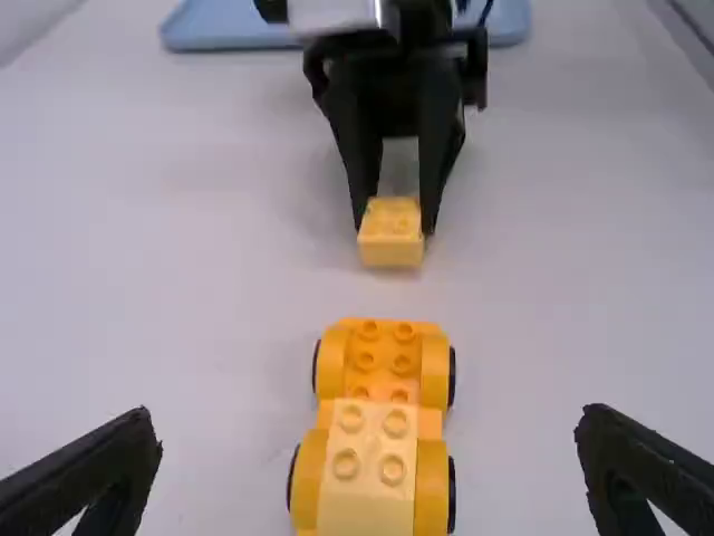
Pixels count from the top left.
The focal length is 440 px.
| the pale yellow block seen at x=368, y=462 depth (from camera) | 149 mm |
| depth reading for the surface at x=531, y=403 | 199 mm |
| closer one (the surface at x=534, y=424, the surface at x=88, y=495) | the surface at x=88, y=495 |
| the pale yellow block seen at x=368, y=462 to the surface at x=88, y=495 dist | 95 mm |
